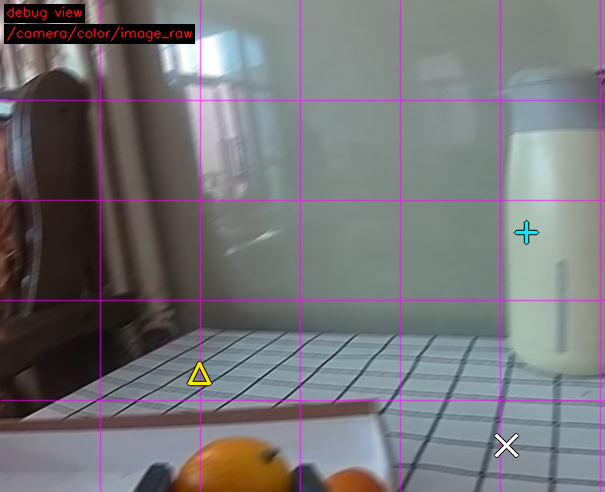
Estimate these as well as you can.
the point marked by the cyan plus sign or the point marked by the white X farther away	the point marked by the cyan plus sign
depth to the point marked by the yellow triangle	0.576m
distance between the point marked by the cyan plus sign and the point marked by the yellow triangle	0.364m
